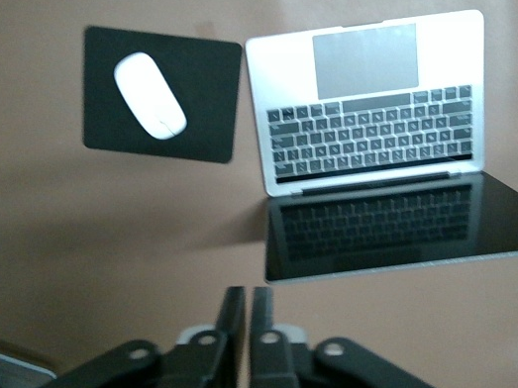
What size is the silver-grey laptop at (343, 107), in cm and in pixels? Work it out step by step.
Actual span ≈ 30.4 cm
Endpoints: (256, 119), (483, 89)
Apparent span = √((483 - 256)² + (119 - 89)²) = 229 px
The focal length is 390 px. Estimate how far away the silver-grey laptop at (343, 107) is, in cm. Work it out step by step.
Distance = focal length × actual span / apparent span = 390 × 30.4 / 229 = 51.8 cm
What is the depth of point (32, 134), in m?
0.522
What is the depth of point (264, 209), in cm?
54.9
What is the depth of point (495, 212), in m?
0.418
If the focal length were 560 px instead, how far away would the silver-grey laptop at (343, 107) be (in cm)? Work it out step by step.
Distance = focal length × actual span / apparent span = 560 × 30.4 / 229 = 74.3 cm
